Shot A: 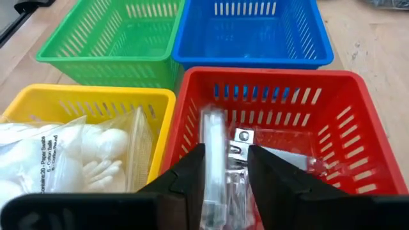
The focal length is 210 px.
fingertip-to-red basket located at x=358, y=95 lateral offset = 79 millimetres right
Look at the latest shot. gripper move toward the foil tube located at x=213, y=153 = 6 millimetres left, 12 millimetres down, 19 millimetres forward
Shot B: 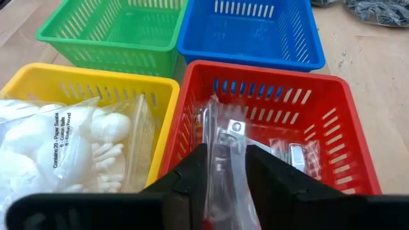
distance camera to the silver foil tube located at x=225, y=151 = 145 millimetres
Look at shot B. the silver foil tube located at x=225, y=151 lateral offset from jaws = 3 millimetres right
